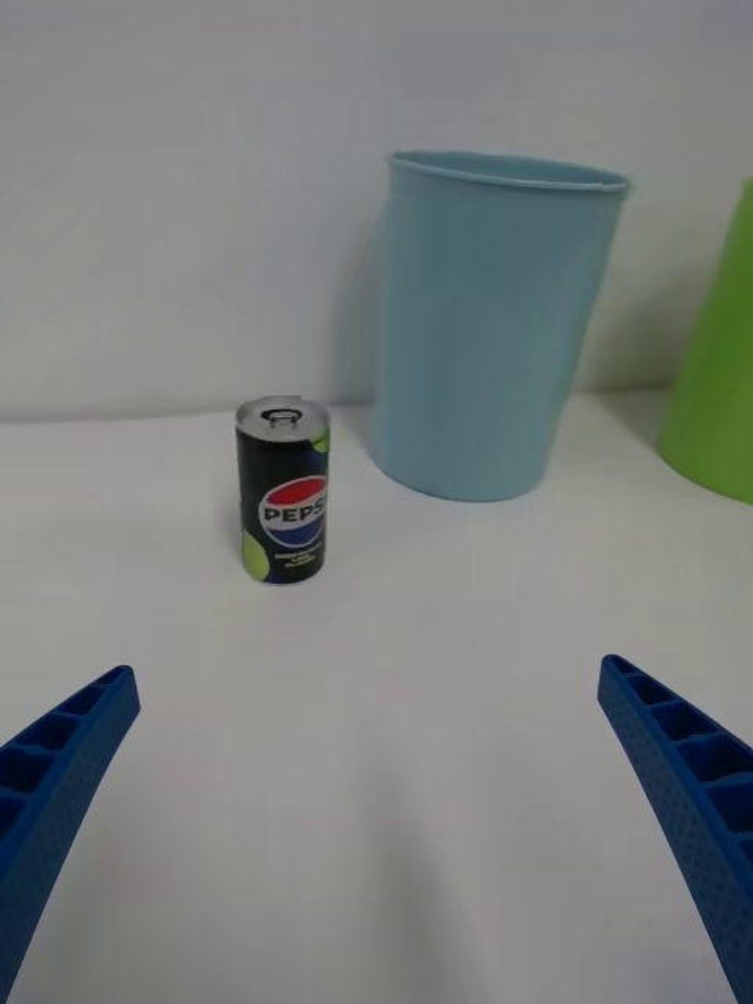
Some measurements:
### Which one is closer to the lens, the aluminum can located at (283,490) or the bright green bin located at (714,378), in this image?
aluminum can

